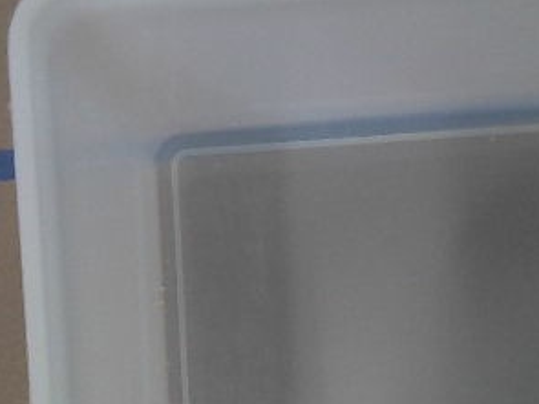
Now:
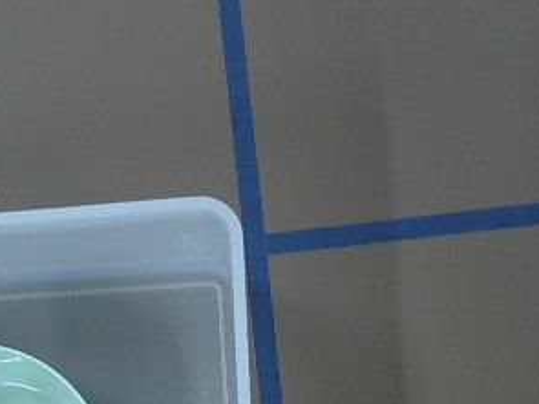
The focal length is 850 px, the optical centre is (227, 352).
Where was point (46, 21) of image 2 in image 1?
out of view
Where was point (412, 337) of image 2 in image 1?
out of view
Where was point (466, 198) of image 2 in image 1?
out of view
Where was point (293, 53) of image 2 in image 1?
out of view
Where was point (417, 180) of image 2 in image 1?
out of view
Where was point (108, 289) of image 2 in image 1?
out of view
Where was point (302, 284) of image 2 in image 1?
out of view
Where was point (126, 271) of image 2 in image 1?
out of view
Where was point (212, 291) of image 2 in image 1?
out of view
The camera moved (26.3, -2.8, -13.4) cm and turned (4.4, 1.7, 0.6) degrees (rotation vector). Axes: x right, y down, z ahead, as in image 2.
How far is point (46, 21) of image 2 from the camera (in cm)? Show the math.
Same point in image 1: out of view, so can't triangulate
Depth by eye ~ 39.7 cm
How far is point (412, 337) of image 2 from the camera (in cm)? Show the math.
Same point in image 1: out of view, so can't triangulate
Depth by eye ~ 37.9 cm
